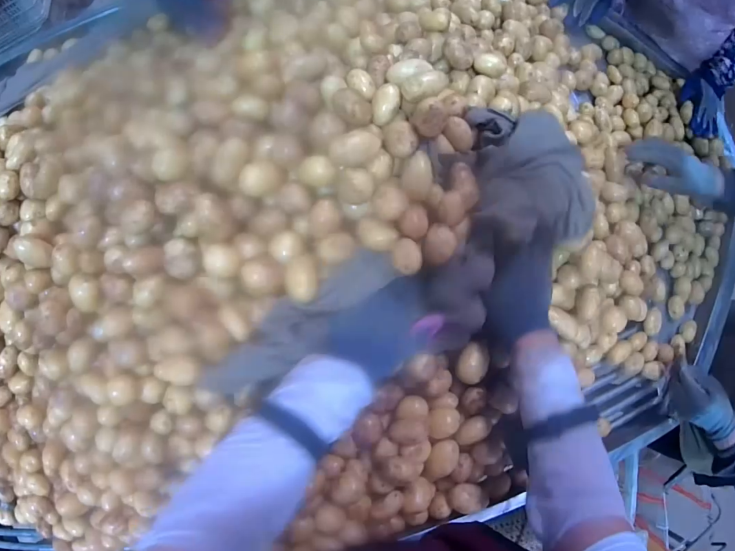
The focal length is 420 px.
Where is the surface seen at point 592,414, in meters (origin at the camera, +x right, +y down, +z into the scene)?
(0.239, 0.145, 0.381)

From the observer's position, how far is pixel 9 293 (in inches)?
15.49

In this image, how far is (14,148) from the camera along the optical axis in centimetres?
39.1

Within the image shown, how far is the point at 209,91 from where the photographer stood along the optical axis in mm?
452

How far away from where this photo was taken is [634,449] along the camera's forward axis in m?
0.534

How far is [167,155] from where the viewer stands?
1.307 feet

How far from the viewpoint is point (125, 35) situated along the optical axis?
521mm

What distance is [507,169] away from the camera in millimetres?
460

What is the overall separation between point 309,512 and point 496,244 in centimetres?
40.6

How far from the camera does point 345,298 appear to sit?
0.447 metres

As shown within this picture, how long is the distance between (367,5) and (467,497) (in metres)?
0.720

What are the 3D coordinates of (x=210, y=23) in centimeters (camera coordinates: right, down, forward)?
(-21.8, -36.3, 49.7)

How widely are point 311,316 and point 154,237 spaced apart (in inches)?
7.76

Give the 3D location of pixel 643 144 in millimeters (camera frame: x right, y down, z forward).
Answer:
(520, -238, 639)

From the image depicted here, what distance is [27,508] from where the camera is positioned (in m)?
0.415

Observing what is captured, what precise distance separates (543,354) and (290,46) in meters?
0.496

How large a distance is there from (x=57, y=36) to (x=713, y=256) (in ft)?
4.271

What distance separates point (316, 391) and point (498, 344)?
0.824ft
